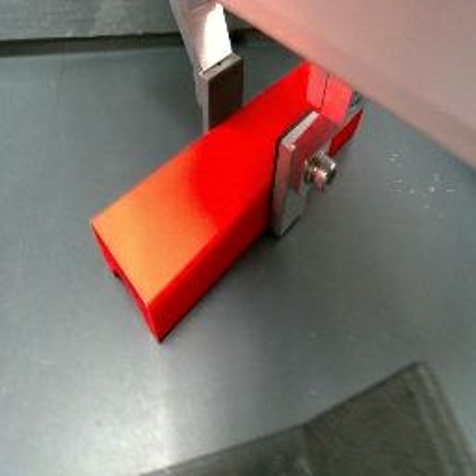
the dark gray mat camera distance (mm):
75
